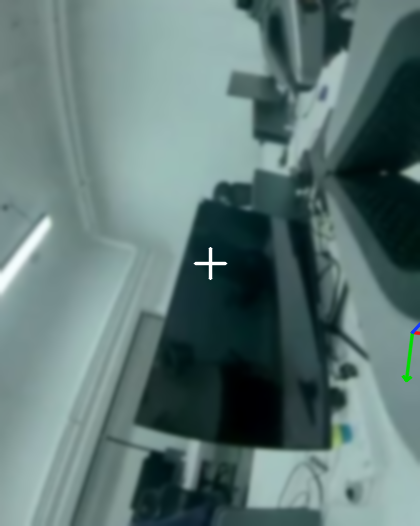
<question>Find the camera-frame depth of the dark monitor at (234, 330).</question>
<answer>Around 0.58 metres</answer>
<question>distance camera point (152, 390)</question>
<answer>Around 0.48 metres</answer>
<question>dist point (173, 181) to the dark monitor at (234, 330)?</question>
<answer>Around 2.81 metres</answer>
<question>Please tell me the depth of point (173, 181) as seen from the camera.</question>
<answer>Around 3.10 metres</answer>
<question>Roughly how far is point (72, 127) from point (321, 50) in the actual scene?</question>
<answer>Around 3.09 metres</answer>
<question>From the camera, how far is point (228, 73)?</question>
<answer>Around 1.92 metres</answer>
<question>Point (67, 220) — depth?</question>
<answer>Around 3.76 metres</answer>
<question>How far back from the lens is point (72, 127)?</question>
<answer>Around 2.40 metres</answer>
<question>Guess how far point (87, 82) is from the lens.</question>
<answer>Around 2.11 metres</answer>
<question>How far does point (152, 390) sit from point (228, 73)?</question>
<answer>Around 2.45 metres</answer>
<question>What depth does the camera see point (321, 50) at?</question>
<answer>Around 0.16 metres</answer>
